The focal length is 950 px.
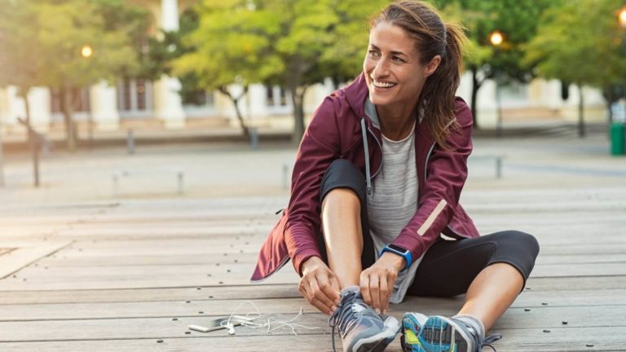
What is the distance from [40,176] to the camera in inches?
798

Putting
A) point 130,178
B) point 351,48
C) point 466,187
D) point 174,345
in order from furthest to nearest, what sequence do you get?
point 351,48 → point 130,178 → point 466,187 → point 174,345

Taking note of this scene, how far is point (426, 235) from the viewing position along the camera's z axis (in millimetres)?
3607

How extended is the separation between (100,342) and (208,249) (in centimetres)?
252

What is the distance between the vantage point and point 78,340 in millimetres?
3467

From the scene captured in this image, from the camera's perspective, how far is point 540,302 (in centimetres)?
409

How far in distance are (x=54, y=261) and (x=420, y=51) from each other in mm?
2887

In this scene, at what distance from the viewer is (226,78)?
3002 cm

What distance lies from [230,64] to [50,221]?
71.9ft

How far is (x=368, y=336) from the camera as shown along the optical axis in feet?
9.70

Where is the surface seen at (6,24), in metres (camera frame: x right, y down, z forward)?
(-8.50, -4.22, 26.28)

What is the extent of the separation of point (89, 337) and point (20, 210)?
635 centimetres

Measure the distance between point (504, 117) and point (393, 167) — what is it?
49.4m

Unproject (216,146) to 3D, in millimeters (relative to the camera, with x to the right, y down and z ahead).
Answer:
(-3499, -1078, 34281)

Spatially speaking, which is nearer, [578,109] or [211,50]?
[211,50]

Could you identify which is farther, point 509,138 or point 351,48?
point 509,138

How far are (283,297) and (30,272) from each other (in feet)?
5.29

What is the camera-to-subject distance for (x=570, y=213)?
7.77 metres

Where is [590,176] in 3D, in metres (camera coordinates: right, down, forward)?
(4.71, 0.01, 16.06)

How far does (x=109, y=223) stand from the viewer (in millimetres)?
7723

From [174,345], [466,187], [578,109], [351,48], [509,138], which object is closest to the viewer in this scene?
[174,345]

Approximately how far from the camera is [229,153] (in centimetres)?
2920
